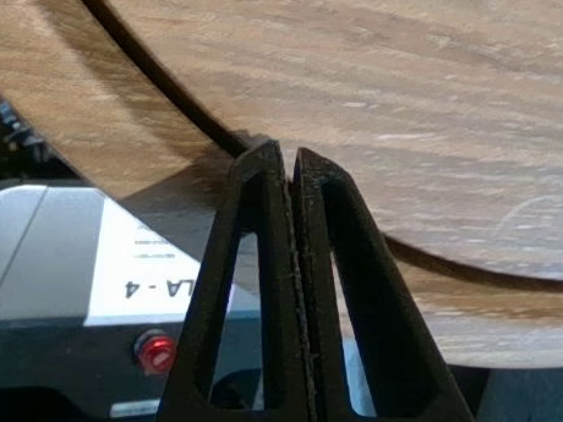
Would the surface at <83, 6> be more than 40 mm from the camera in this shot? Yes
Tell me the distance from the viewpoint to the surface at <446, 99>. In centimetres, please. About 14.6 cm
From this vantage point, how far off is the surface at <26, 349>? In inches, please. About 19.2 in
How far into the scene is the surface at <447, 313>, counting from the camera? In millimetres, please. About 164 mm
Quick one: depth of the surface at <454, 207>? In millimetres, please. About 158 mm
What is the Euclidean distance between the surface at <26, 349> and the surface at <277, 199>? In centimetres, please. About 41.1 cm
